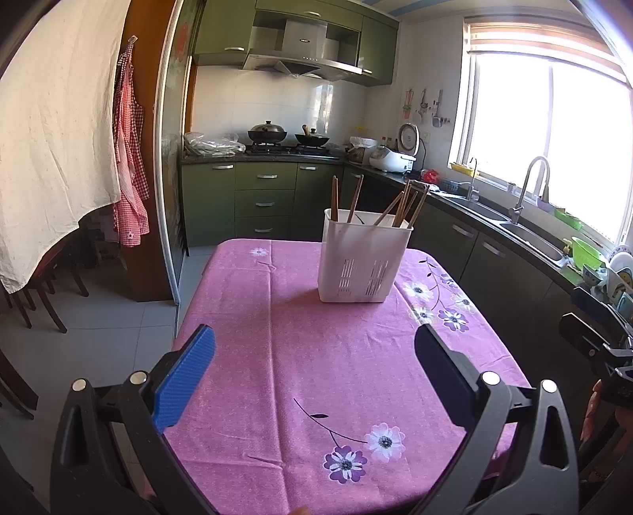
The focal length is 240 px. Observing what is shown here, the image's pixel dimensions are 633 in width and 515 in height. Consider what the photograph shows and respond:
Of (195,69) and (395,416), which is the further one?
(195,69)

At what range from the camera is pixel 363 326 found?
396mm

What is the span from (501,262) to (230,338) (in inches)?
39.15

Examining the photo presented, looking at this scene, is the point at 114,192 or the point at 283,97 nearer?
the point at 114,192

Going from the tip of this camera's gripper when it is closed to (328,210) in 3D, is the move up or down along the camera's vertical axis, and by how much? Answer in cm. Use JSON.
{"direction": "up", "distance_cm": 11.6}

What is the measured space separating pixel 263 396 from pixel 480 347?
388mm

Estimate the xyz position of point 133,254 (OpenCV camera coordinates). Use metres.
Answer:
(-1.026, -0.031, 1.102)

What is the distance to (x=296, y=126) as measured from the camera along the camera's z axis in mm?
2085

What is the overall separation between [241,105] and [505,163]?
2186mm

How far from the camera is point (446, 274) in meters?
0.58

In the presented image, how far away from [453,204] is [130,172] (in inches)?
61.05

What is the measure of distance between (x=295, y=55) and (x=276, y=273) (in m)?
1.80

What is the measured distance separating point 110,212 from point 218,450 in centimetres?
118.4

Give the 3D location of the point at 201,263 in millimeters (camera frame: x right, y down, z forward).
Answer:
(-877, 31, 1764)

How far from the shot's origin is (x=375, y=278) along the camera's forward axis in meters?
0.42

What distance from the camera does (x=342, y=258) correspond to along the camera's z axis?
391 mm

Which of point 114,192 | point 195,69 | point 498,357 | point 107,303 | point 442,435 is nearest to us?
point 442,435

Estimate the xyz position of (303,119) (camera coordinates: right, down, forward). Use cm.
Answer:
(-10.1, -135.3, 207.0)

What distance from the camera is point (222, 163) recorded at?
155.4 cm

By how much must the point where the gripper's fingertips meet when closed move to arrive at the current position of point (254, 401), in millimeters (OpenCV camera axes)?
(-73, 139, 125)

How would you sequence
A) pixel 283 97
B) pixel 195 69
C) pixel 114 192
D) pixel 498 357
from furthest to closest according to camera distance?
pixel 283 97 → pixel 195 69 → pixel 114 192 → pixel 498 357

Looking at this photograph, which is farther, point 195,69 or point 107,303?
point 195,69

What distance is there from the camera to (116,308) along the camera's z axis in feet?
3.87

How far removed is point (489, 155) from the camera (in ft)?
4.27

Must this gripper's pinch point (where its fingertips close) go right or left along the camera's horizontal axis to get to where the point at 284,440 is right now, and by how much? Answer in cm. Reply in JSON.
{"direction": "left", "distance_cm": 3.3}

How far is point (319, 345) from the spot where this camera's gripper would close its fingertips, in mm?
240

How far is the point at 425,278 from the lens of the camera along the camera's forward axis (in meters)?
0.56
